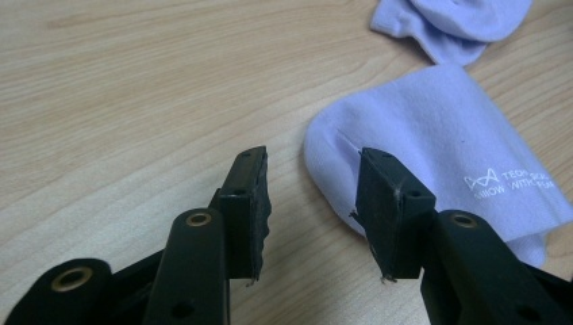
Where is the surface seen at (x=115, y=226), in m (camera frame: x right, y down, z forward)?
(-0.069, 0.026, 0.118)

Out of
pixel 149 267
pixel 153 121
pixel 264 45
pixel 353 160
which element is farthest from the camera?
pixel 264 45

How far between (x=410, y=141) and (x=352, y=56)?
0.07m

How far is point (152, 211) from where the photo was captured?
0.400 ft

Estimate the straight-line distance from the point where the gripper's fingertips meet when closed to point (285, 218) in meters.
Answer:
0.02

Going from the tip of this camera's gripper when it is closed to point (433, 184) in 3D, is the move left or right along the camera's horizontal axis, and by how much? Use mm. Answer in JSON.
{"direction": "right", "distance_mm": 55}

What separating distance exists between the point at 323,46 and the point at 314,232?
110mm

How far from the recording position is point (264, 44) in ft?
0.56

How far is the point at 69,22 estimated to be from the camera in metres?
0.16

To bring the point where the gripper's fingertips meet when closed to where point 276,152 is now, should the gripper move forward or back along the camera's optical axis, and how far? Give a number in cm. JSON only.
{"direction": "forward", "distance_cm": 2.7}

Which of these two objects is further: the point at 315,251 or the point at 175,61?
the point at 175,61

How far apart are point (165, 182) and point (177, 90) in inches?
1.98

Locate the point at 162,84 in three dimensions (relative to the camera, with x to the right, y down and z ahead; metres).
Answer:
(-0.064, -0.040, 0.150)

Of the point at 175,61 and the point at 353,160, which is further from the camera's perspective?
the point at 175,61

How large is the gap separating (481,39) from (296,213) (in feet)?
0.51

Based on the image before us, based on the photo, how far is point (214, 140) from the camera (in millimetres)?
139

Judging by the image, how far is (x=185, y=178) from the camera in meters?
0.13

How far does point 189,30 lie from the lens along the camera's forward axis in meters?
0.17

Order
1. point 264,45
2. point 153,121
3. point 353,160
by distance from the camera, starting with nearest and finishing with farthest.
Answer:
point 353,160 → point 153,121 → point 264,45

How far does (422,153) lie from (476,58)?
100mm

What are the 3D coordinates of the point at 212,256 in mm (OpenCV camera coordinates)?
(-15, 19, 60)

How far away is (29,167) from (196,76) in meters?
0.08

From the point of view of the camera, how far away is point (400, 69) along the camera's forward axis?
0.17 m

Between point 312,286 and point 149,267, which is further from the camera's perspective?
point 312,286

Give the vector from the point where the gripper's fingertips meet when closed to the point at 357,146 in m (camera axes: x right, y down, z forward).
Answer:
(0.018, -0.014, 0.002)

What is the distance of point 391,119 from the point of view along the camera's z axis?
137 mm

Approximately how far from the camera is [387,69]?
6.75 inches
